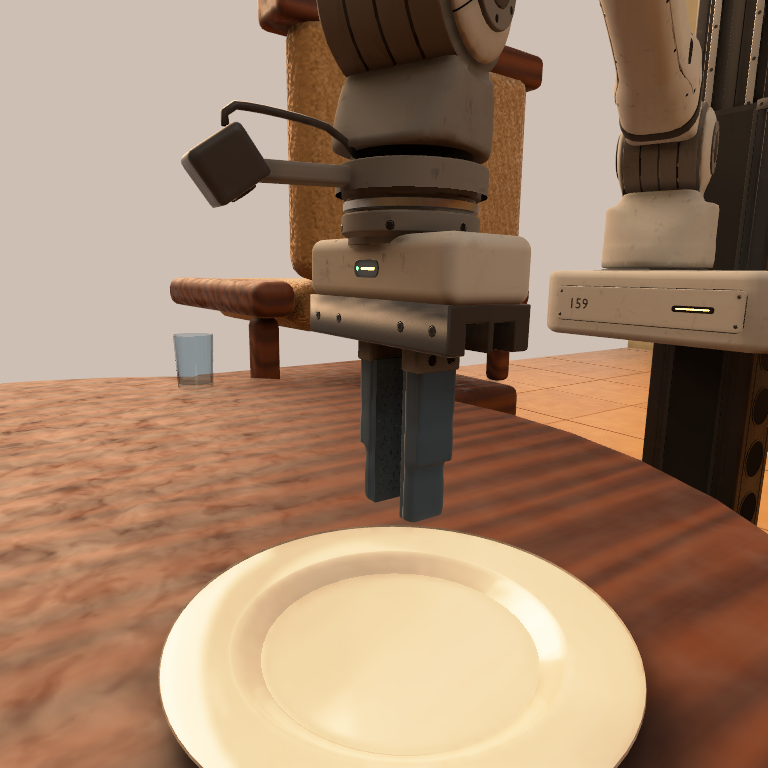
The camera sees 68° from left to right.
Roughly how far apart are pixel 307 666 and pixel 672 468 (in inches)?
33.90

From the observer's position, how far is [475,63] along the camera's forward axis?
0.790 ft

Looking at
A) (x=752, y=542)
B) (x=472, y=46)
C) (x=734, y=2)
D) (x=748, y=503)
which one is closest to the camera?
(x=472, y=46)

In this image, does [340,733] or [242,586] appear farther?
[242,586]

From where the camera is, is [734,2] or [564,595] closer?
[564,595]

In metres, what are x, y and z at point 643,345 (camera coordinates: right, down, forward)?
(2.683, -0.398, 5.916)

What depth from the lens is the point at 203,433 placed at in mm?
780

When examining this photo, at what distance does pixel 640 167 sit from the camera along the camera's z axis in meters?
0.76

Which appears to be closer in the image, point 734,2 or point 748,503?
point 734,2

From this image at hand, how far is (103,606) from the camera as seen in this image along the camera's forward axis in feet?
1.23

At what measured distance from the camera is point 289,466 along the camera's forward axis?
651 mm

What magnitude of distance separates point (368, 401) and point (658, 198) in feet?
2.17

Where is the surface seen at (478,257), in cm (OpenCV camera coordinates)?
(3.6, -4.8, 21.9)

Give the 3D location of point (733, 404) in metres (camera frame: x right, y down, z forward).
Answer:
(0.546, 0.032, 0.894)

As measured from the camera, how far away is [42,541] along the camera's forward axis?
1.524 feet

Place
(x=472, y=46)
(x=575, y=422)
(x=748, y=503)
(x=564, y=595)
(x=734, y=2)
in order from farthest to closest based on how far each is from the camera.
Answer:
(x=575, y=422) > (x=748, y=503) > (x=734, y=2) > (x=564, y=595) > (x=472, y=46)

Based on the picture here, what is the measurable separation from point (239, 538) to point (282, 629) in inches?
5.61

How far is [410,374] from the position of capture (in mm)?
259

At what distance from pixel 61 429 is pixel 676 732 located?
2.590ft

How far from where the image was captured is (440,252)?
0.21m

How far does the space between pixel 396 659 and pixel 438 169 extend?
257 millimetres

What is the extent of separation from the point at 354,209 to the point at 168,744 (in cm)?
26.0

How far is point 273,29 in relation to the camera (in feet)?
3.80
